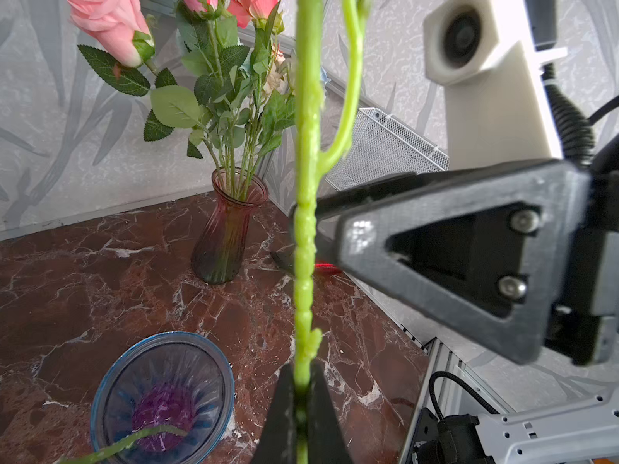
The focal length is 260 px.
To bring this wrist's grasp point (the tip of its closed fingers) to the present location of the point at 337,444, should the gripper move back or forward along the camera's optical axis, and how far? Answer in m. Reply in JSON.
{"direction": "back", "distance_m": 0.034}

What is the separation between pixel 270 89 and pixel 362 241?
16.24 inches

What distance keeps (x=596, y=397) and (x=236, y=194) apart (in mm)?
574

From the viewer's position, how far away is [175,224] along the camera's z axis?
1.979ft

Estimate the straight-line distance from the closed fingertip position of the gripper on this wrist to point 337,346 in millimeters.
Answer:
518

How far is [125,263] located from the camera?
49.0cm

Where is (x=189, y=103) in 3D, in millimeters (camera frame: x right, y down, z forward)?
(-129, -129, 277)

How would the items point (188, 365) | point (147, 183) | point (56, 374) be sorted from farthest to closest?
point (147, 183)
point (56, 374)
point (188, 365)

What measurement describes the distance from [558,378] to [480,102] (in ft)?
2.56

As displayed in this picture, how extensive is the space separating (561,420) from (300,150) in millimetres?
497

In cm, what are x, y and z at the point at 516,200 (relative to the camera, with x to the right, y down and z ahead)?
(6.5, -0.9, 8.4)

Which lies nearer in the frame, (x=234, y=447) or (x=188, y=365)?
(x=188, y=365)

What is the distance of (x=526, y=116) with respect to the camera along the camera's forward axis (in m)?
0.11

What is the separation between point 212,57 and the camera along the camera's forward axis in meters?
0.34

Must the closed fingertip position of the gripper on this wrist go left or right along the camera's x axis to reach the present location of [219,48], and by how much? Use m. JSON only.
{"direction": "left", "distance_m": 0.113}

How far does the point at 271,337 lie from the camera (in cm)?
51.9

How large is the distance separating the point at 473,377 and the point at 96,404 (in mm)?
811

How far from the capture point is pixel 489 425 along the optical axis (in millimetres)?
387

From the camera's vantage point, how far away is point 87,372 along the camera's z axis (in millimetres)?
362

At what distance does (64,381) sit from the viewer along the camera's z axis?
0.34 metres

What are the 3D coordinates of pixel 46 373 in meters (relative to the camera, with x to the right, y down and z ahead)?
(-0.355, 0.178, 0.342)

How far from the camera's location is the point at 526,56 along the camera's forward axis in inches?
4.13

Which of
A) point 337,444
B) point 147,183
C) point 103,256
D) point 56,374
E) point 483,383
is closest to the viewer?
point 337,444

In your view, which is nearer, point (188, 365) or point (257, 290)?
point (188, 365)

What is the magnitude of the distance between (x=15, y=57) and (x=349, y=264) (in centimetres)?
54.2

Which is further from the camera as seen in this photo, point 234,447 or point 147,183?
point 147,183

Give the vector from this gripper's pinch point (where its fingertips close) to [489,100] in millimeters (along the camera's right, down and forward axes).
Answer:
(85, -107, 26)
